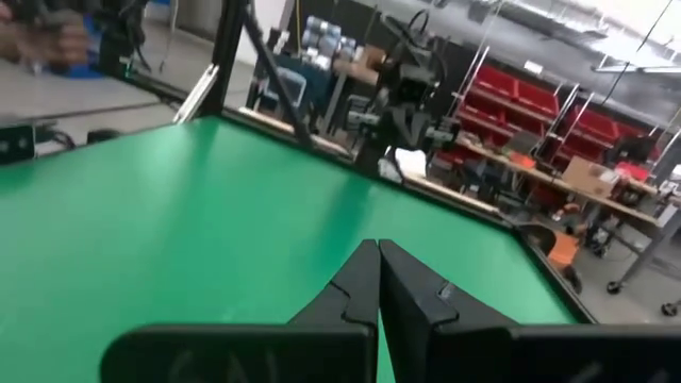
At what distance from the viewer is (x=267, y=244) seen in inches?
15.79

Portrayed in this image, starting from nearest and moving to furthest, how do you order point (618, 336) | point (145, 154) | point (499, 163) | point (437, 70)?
1. point (618, 336)
2. point (145, 154)
3. point (437, 70)
4. point (499, 163)

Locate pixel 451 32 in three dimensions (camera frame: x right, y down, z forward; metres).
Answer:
(1.397, -2.056, 4.399)

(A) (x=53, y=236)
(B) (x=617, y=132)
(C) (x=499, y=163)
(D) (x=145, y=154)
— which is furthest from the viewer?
(B) (x=617, y=132)

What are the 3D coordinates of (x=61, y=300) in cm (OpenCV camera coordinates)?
(-20.1, 7.7, 24.4)

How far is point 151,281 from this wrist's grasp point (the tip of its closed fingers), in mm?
255

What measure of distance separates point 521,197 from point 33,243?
11.639ft

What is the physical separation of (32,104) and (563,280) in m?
3.089

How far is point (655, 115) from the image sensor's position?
4110 millimetres

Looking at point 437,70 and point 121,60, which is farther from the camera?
point 121,60

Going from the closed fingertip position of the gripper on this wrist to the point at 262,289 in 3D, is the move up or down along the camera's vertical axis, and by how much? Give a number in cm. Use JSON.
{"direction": "down", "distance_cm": 7.4}

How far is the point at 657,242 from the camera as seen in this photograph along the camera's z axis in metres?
2.983

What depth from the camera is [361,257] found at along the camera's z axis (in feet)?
0.296

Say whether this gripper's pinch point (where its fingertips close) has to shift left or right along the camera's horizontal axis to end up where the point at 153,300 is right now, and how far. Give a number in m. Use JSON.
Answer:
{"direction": "left", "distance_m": 0.161}

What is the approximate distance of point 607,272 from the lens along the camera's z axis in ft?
11.626

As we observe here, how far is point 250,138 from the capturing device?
721mm

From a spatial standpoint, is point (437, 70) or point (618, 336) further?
point (437, 70)

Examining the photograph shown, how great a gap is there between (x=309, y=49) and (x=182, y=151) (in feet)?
8.570

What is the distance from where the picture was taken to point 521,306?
0.489 metres

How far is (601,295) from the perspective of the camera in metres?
2.958

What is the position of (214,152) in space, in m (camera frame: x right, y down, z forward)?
(-0.215, -0.068, 0.579)

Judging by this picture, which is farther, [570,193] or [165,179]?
[570,193]

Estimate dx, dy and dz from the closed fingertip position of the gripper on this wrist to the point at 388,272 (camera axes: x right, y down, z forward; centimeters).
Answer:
(0.1, 0.1, -2.5)

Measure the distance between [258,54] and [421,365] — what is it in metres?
0.729

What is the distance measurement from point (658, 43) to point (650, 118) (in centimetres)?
86.0

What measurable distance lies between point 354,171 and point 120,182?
0.465 meters

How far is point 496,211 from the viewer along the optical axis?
83.1 centimetres
